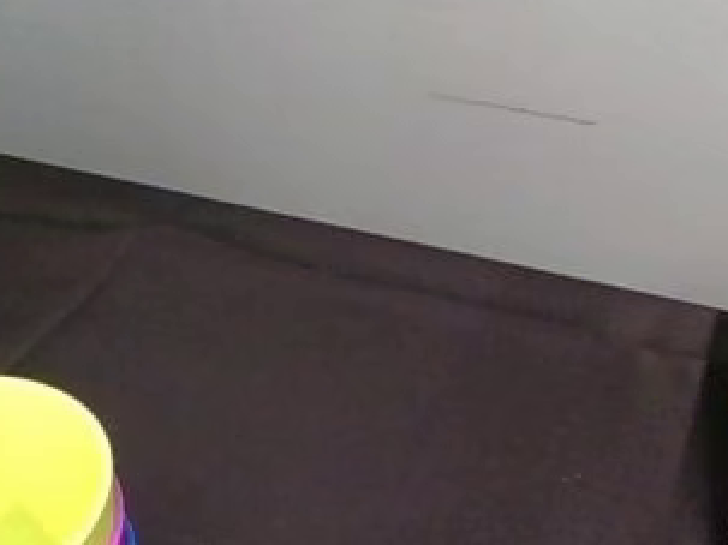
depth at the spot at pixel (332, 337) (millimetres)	375
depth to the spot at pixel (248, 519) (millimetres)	298
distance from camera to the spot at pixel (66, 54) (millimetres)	805
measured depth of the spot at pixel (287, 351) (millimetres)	367
